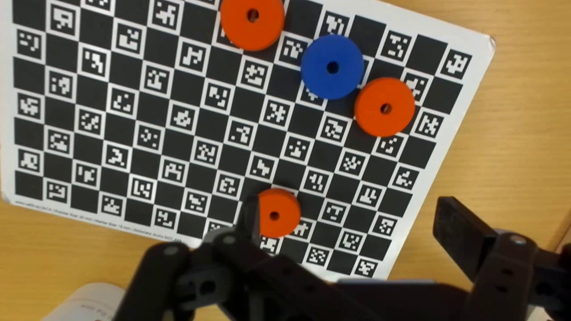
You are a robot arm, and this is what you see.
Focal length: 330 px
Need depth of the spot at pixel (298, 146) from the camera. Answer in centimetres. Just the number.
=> 22.4
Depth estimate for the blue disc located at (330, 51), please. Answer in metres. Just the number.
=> 0.193
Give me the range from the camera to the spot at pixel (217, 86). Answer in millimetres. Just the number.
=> 211
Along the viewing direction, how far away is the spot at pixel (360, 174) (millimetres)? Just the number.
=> 230
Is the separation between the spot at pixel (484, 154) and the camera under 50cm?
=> Yep.
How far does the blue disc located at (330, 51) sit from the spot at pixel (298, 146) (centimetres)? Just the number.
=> 6.5
